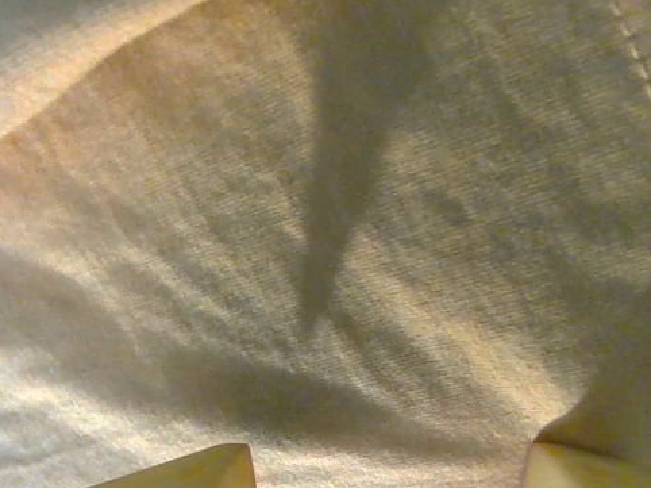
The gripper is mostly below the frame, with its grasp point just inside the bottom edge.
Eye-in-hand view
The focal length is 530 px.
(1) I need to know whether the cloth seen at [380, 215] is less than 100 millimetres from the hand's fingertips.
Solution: yes
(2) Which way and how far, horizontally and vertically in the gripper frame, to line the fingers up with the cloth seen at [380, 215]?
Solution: left by 2 millimetres, up by 44 millimetres
